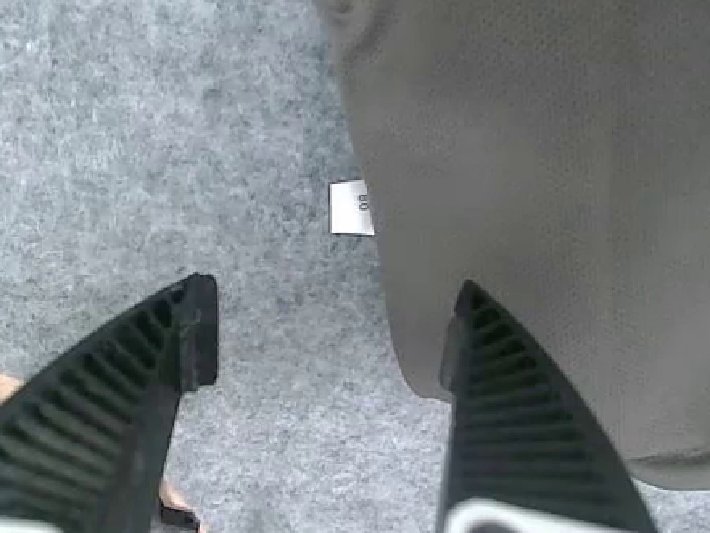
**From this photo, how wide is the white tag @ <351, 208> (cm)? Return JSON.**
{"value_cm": 1}

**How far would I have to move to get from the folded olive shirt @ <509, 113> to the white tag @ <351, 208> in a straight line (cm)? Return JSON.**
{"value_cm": 5}

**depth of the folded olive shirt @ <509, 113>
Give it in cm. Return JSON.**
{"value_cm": 17}

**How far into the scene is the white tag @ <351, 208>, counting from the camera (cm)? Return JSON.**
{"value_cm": 19}

